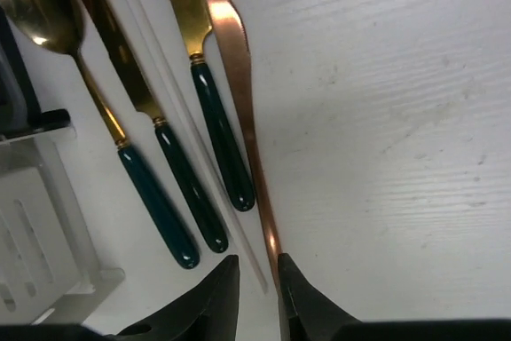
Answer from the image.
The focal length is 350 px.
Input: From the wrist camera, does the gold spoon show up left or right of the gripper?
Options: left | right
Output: left
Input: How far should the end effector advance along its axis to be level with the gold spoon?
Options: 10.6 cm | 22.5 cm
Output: 10.6 cm
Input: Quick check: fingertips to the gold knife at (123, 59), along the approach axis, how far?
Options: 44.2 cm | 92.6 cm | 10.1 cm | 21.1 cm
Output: 10.1 cm
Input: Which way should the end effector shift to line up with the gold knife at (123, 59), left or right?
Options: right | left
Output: left
